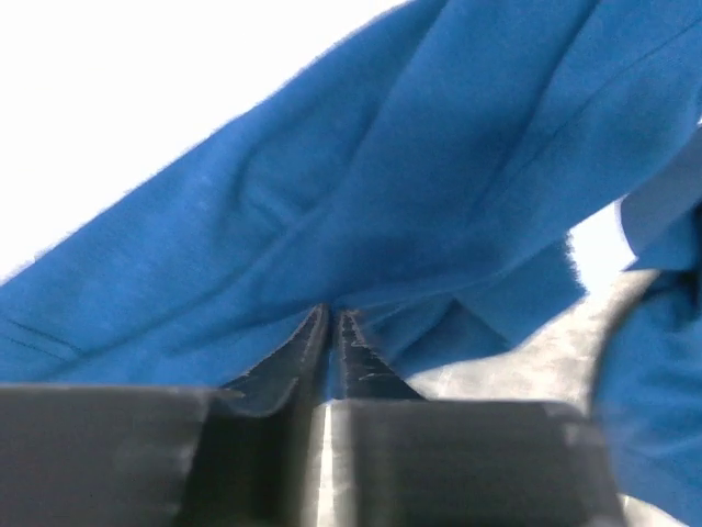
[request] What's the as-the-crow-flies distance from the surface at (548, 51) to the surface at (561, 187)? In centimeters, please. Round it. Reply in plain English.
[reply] Roughly 5cm.
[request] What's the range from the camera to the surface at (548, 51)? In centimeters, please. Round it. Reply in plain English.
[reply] Approximately 15cm.
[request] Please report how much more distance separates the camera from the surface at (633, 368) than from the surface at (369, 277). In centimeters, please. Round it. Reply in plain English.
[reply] It's 4cm farther away.
